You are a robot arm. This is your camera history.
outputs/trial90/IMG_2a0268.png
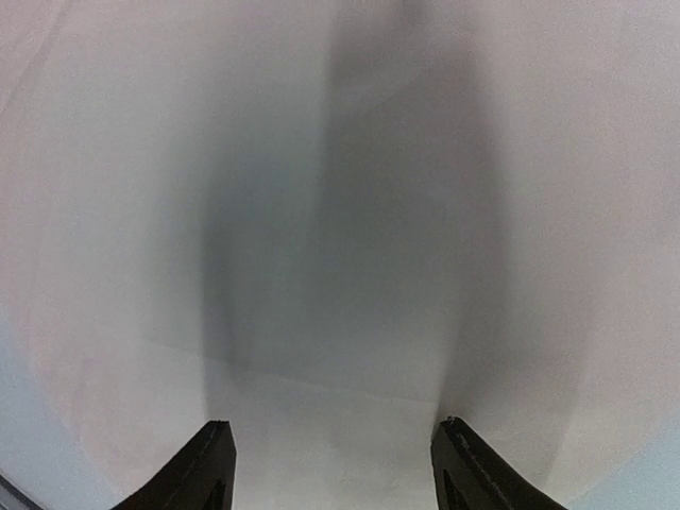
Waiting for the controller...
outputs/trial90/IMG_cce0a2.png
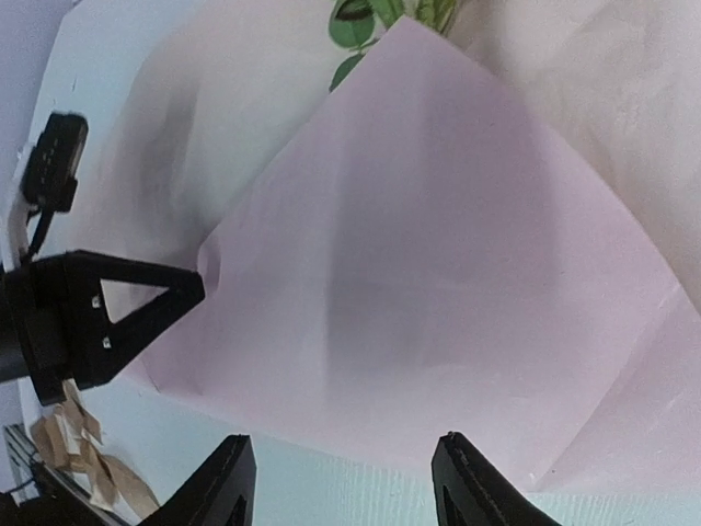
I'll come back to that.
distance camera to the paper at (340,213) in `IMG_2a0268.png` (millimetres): 96
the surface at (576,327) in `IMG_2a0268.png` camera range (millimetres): 87
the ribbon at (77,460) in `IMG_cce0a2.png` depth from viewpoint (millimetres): 335
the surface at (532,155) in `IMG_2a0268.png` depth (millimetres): 85
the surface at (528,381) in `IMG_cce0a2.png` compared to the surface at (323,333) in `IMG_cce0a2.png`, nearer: surface at (528,381) in `IMG_cce0a2.png`
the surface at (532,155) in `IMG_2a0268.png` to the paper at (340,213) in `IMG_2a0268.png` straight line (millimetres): 55
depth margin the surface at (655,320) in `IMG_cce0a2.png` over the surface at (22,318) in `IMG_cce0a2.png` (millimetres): 21
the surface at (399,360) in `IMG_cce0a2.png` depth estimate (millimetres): 192
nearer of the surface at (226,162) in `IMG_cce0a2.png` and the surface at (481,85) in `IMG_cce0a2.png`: surface at (481,85) in `IMG_cce0a2.png`
